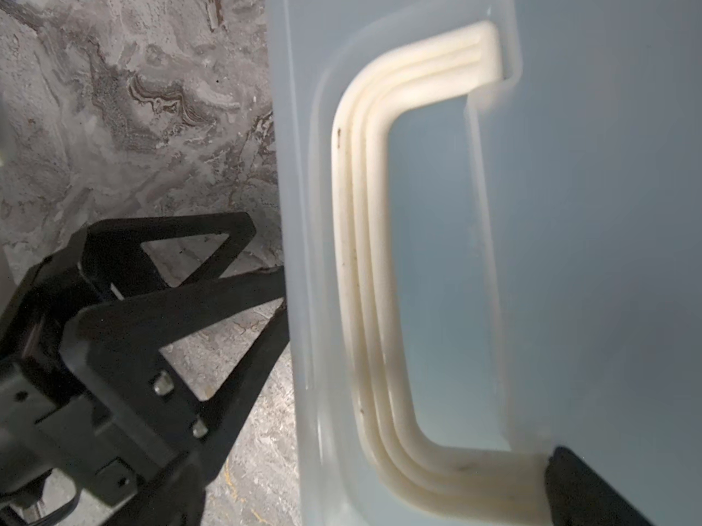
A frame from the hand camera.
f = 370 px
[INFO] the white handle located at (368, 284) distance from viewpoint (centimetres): 10.7
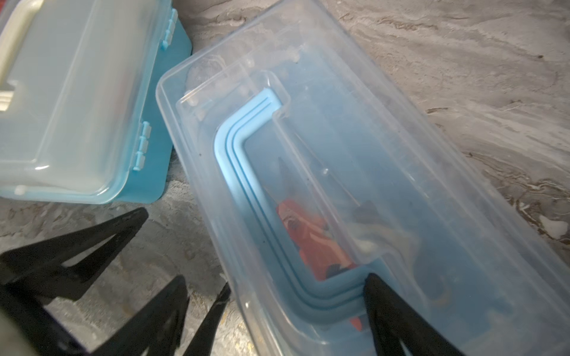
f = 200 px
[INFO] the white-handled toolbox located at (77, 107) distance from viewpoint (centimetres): 17.3
